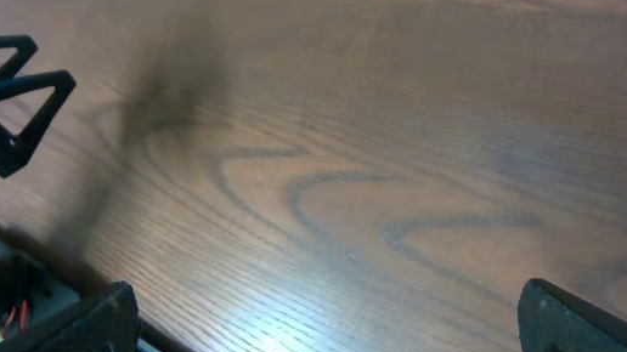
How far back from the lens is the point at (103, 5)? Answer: Approximately 55.8 cm
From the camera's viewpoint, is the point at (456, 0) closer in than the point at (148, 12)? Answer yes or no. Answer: Yes
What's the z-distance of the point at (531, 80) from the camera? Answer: Approximately 31.4 cm
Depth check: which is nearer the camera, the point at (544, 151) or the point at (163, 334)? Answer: The point at (544, 151)
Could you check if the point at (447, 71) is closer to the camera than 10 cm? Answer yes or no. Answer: No
